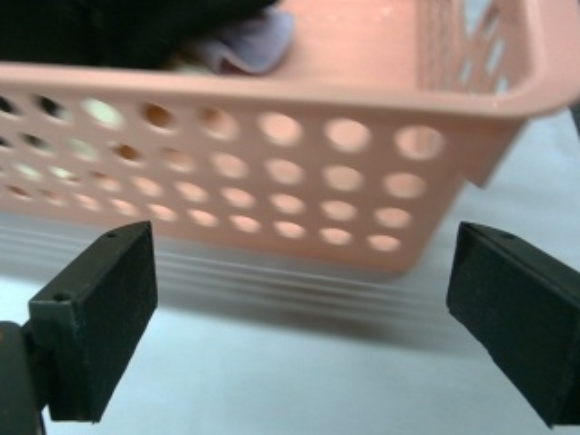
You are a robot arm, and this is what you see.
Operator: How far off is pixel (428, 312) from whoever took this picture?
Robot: 0.135 m.
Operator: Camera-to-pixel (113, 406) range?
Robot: 0.122 m.
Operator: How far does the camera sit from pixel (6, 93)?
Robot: 0.093 m.
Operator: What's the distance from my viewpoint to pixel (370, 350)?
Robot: 0.129 m.
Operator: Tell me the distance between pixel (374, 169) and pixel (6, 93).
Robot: 0.093 m.
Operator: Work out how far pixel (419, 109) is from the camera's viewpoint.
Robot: 0.078 m.
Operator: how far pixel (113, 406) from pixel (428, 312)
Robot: 0.107 m.
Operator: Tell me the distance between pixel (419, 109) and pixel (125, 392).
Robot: 0.119 m.
